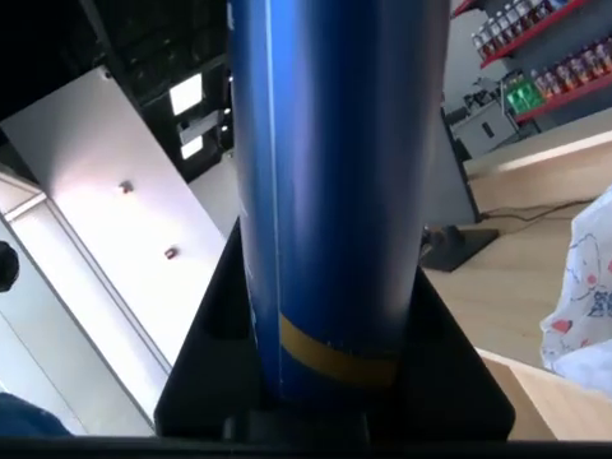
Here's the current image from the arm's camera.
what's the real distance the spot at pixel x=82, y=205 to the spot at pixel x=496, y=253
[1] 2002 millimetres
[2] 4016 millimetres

2

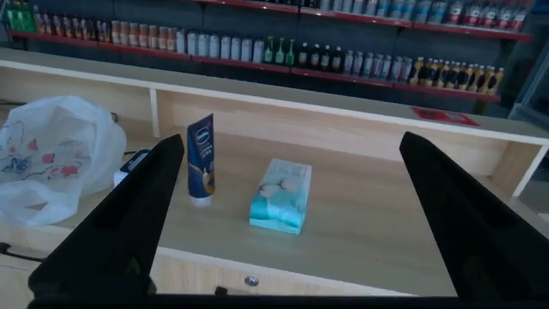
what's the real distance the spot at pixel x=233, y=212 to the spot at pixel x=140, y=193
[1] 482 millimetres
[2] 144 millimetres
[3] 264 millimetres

1

